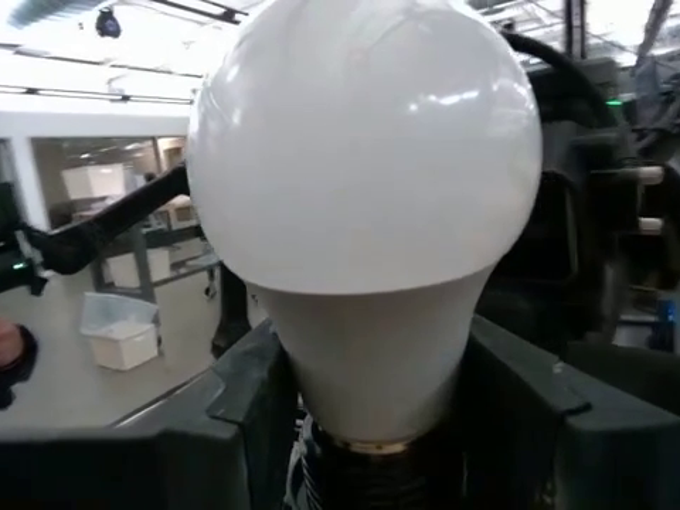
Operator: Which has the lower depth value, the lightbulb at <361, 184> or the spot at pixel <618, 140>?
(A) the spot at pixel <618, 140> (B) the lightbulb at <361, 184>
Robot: B
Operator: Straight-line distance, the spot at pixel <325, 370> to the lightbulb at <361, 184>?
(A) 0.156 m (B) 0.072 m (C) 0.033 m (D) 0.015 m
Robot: C
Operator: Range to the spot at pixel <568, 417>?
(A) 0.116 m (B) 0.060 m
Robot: B
